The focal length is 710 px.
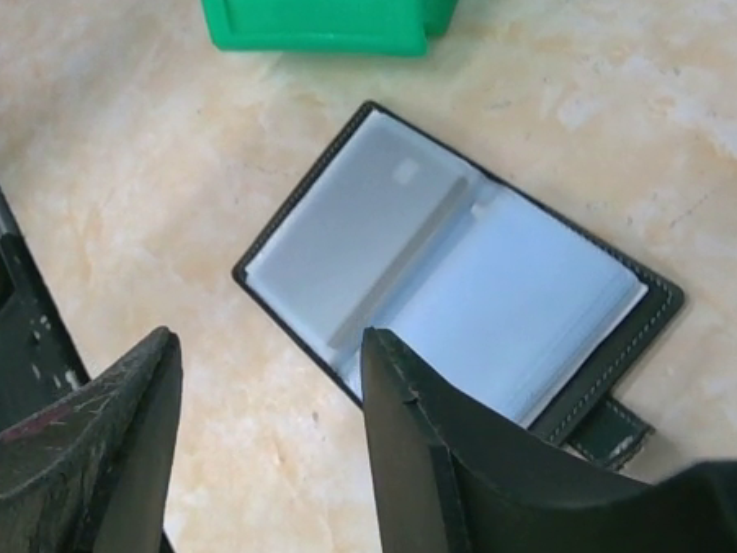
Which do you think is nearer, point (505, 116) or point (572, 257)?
point (572, 257)

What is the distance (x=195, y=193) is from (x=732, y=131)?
0.24 meters

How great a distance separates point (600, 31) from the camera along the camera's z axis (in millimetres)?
287

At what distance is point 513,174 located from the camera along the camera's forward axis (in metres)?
0.28

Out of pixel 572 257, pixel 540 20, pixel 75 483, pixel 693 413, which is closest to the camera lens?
pixel 75 483

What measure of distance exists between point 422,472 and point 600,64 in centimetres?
23.5

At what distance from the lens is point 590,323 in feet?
0.80

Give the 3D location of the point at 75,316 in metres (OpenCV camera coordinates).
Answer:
(-0.159, 0.022, 0.371)

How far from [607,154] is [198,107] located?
21.9 centimetres

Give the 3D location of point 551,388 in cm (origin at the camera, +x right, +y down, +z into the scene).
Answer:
(6.0, 3.7, 24.3)

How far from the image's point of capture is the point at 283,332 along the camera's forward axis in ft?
1.01

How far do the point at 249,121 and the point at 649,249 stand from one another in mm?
203

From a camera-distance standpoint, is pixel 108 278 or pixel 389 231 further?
pixel 108 278

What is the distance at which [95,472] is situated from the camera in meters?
0.08

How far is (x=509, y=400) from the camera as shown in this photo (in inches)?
9.74

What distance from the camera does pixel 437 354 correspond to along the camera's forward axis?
10.38 inches

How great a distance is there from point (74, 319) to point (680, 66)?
0.31m

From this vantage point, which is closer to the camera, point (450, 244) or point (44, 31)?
point (450, 244)

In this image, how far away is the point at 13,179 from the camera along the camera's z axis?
1.449ft

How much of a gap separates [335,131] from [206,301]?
0.10m

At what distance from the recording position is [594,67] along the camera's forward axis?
0.930 feet

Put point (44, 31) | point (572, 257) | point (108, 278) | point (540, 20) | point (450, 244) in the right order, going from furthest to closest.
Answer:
point (44, 31), point (108, 278), point (540, 20), point (450, 244), point (572, 257)

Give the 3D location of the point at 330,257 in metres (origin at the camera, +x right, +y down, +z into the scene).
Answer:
(-0.017, -0.008, 0.298)
